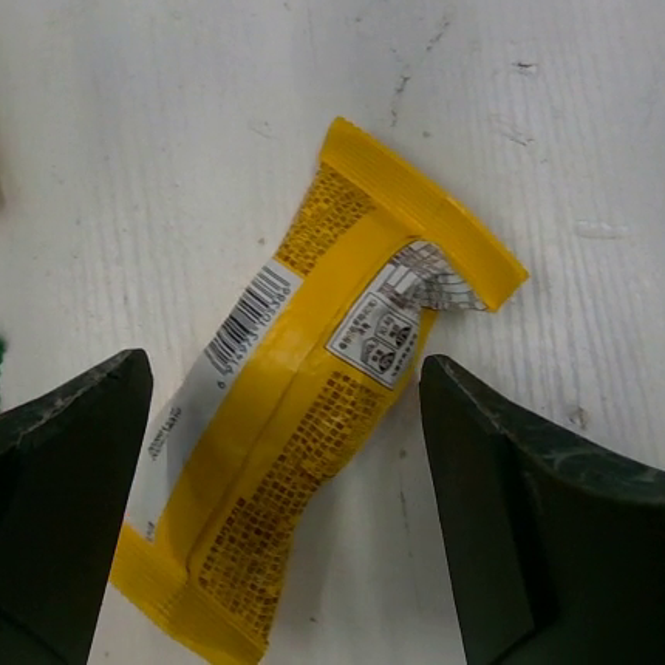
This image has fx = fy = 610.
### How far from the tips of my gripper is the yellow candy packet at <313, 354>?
0.9 centimeters

